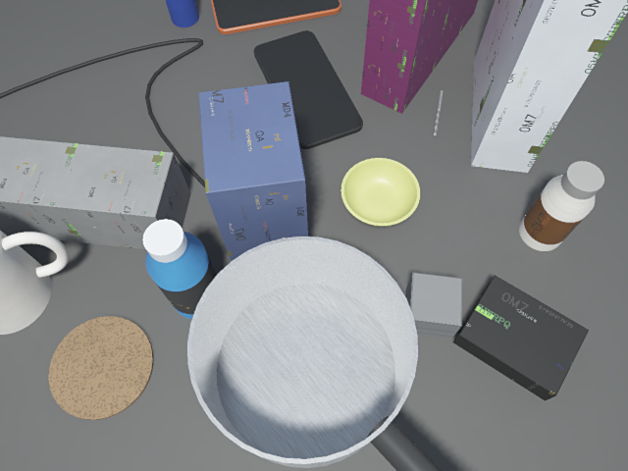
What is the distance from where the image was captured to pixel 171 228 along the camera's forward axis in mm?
409

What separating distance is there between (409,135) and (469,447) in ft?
1.06

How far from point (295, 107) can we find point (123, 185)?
0.22m

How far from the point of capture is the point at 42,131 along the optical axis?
1.989 feet

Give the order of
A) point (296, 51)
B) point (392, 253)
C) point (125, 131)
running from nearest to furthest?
point (392, 253) < point (125, 131) < point (296, 51)

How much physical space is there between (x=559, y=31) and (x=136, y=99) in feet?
1.46

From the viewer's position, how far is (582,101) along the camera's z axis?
61.5 cm

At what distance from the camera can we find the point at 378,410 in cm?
46.5

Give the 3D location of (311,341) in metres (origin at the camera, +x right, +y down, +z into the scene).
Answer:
(-0.002, 0.097, 0.492)

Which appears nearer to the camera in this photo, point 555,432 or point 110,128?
point 555,432

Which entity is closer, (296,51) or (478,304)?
(478,304)

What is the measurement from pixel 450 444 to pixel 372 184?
0.26 m

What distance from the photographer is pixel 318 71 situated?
0.63 metres

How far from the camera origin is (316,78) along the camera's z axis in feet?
2.05

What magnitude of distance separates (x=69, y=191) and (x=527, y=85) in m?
0.41

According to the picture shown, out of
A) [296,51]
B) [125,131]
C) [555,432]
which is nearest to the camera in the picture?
[555,432]

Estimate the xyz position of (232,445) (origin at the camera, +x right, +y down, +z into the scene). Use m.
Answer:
(-0.069, 0.178, 0.458)

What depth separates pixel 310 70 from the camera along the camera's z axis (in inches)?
24.81

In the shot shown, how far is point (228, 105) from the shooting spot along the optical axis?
430mm

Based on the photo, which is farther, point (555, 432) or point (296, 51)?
point (296, 51)

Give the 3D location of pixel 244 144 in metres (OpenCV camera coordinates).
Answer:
(-0.053, -0.069, 0.413)

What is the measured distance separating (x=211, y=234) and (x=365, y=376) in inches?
8.13

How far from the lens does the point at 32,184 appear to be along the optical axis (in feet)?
1.59
